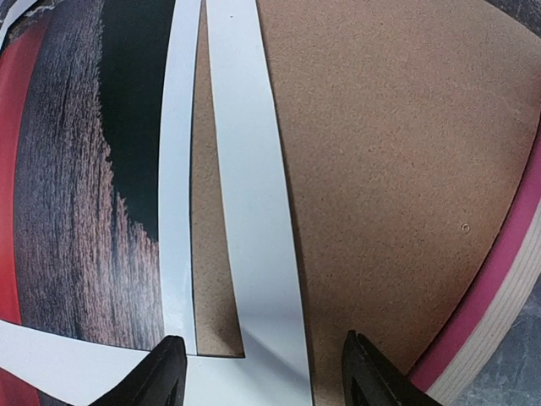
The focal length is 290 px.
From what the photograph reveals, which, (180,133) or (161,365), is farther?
(180,133)

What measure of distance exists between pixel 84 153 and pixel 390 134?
152mm

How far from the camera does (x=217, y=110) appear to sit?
0.119 metres

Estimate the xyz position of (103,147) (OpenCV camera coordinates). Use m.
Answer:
(-0.083, -0.029, 0.134)

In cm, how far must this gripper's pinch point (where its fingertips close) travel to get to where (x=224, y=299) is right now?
2.9

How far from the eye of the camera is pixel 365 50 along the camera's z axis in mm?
105

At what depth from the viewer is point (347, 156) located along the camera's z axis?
0.105 metres

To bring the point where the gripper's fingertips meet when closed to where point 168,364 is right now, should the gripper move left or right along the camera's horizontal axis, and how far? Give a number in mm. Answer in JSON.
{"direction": "left", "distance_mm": 29}

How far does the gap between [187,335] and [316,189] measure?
83 mm

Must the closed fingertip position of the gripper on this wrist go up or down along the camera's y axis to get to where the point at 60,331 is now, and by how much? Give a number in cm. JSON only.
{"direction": "down", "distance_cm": 2.8}

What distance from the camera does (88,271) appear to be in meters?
0.133

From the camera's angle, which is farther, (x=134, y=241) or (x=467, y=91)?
(x=134, y=241)

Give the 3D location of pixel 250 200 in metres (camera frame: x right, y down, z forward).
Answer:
(-0.005, -0.001, 0.113)

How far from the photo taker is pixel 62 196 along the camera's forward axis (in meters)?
0.141

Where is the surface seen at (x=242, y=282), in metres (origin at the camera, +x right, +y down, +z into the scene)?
(-0.008, 0.031, 0.112)

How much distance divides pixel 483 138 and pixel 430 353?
8.8cm

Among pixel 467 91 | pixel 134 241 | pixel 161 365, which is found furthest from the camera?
pixel 134 241

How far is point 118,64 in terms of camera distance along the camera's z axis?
13.7 centimetres

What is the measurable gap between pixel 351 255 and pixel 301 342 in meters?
0.040

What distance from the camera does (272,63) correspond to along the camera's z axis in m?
0.115

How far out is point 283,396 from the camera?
0.342ft

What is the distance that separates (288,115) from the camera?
11.2cm

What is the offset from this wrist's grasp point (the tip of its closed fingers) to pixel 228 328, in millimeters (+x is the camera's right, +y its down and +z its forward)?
(-15, 0, 18)

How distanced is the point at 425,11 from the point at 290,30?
0.066 m

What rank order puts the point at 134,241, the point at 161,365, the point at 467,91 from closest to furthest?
the point at 161,365
the point at 467,91
the point at 134,241

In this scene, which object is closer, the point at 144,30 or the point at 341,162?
the point at 341,162

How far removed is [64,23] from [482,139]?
27.9 centimetres
